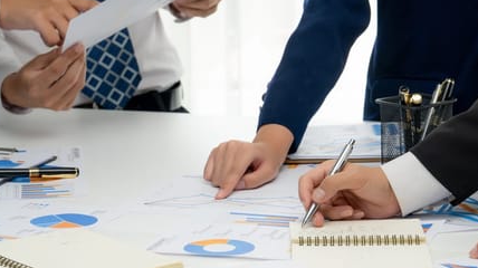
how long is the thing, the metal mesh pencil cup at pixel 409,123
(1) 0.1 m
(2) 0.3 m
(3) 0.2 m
1
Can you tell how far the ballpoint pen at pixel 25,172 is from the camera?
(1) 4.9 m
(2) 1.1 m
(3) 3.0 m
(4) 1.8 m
4
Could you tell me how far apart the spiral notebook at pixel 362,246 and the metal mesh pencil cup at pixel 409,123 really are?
0.3 m
